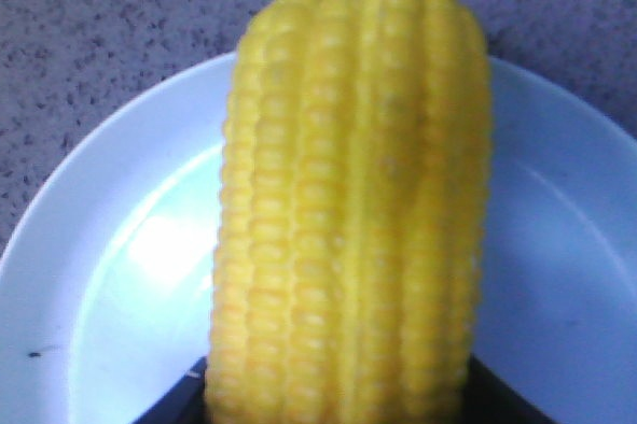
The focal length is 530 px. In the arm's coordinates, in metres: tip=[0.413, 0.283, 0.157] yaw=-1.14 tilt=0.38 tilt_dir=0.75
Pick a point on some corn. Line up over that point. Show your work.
Corn: pixel (357, 126)
Going straight down, the gripper lands at: (337, 391)
Offset right in the image ≈ 0.008 m
Offset up in the image ≈ 0.051 m
Image right, in the arm's axes = (cos(yaw), sin(yaw)) = (cos(-1.14), sin(-1.14)) = (0.418, -0.909)
Image up, in the arm's axes = (-sin(yaw), cos(yaw)) = (0.909, 0.418)
Move = offset right × image right + offset up × image up = 0.008 × (0.418, -0.909) + 0.051 × (0.909, 0.418) = (0.050, 0.014) m
New position = tip + move = (0.413, 0.283) + (0.050, 0.014) = (0.463, 0.297) m
Distance to move = √(0.050² + 0.014²) = 0.052 m
Lined up already (within 0.02 m)? 0.052 ≥ 0.02, so no
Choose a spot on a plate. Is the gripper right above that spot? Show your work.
Plate: pixel (96, 314)
Going straight down, the gripper lands at: (337, 391)
Offset right in the image ≈ -0.067 m
Offset up in the image ≈ 0.015 m
Image right, in the arm's axes = (cos(yaw), sin(yaw)) = (cos(-1.14), sin(-1.14)) = (0.418, -0.909)
Image up, in the arm's axes = (-sin(yaw), cos(yaw)) = (0.909, 0.418)
Move = offset right × image right + offset up × image up = -0.067 × (0.418, -0.909) + 0.015 × (0.909, 0.418) = (-0.014, 0.067) m
New position = tip + move = (0.413, 0.283) + (-0.014, 0.067) = (0.399, 0.350) m
Distance to move = √((-0.014)² + 0.067²) = 0.068 m
Lined up (within 0.02 m)? 0.068 ≥ 0.02, so no
